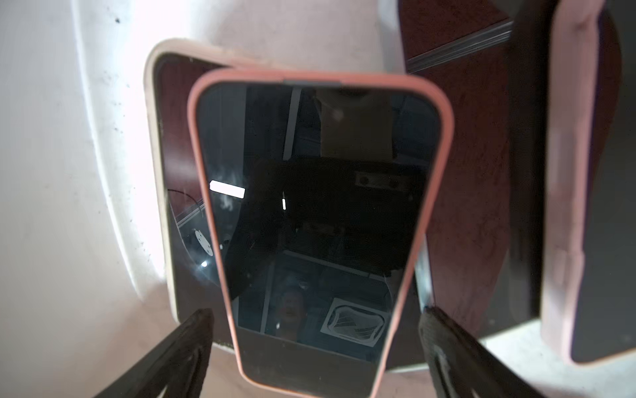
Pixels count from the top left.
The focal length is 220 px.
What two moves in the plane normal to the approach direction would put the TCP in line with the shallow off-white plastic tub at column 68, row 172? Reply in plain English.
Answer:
Lining up the fingers on the shallow off-white plastic tub at column 68, row 172 means moving them 12 cm left and 5 cm up.
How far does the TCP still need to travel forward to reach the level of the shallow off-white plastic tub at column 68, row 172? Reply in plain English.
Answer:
For the fingertips to be even with the shallow off-white plastic tub at column 68, row 172, the arm must advance 4 cm.
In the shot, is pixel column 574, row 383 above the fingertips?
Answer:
No.
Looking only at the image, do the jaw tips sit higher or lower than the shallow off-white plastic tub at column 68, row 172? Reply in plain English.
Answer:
In the image, the jaw tips appear lower than the shallow off-white plastic tub at column 68, row 172.
